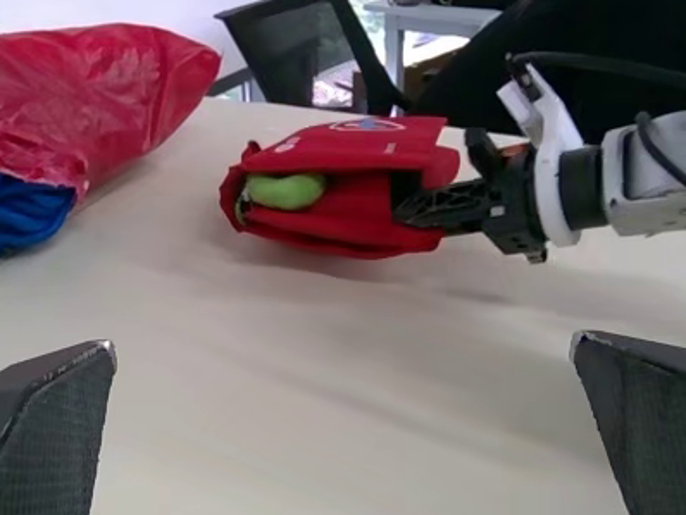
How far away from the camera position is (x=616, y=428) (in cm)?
9.3

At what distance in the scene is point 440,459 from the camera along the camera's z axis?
330mm

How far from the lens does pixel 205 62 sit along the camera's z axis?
61.3 cm

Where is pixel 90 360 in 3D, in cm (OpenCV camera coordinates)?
(-3.4, 1.4, 8.8)

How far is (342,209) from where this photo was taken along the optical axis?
45.5cm

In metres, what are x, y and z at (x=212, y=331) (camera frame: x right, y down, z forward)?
(-0.079, 0.046, 0.408)

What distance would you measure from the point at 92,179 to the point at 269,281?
181mm

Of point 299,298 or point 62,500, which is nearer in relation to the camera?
point 62,500

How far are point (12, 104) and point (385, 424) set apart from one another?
34.7cm

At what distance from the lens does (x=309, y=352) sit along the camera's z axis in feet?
1.292

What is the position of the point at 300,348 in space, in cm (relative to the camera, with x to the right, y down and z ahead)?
(-2.5, 5.4, 39.7)

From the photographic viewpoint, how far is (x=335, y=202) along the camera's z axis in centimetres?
45.7

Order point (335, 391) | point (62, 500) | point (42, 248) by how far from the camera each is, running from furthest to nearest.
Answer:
point (42, 248) → point (335, 391) → point (62, 500)

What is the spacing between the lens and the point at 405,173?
1.482ft

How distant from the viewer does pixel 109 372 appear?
0.096m

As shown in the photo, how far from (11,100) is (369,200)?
26.7 centimetres

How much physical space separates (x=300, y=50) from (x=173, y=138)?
0.610m

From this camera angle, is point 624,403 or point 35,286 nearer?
point 624,403

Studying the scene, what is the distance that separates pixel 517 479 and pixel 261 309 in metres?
0.188

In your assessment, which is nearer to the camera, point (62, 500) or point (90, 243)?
point (62, 500)

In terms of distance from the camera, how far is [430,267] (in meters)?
0.484

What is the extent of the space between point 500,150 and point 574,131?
0.042 metres

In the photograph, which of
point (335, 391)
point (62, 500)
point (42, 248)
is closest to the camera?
point (62, 500)
